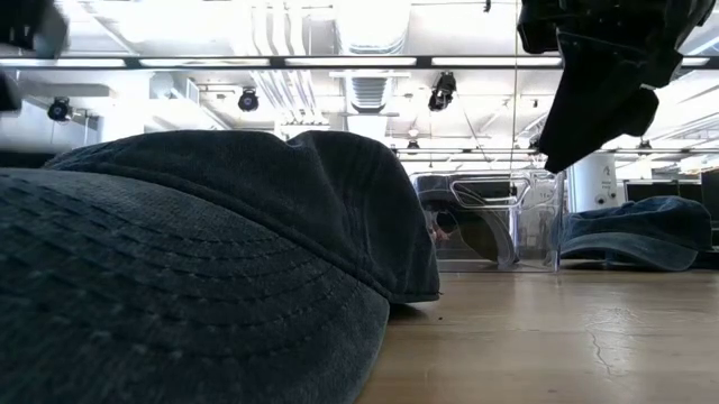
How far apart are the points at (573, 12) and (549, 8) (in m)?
0.016
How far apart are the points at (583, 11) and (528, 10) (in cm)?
4.0
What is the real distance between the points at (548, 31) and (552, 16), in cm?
1.9
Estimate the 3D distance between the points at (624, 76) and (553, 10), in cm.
8.3
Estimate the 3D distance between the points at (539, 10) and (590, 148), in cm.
11.0
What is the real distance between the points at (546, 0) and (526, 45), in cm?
4.7
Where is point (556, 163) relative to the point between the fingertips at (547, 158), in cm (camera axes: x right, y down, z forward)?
1.4, 0.2, 1.4
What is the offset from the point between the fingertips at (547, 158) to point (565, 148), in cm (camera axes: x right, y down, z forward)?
2.1, -0.9, 1.4
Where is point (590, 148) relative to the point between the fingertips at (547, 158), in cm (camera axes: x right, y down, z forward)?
3.6, -0.8, 0.7
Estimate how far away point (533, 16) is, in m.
0.276
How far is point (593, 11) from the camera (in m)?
0.249
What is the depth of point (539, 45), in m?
0.311
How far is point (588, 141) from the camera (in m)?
0.278
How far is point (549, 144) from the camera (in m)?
0.248
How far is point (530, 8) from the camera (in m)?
0.279
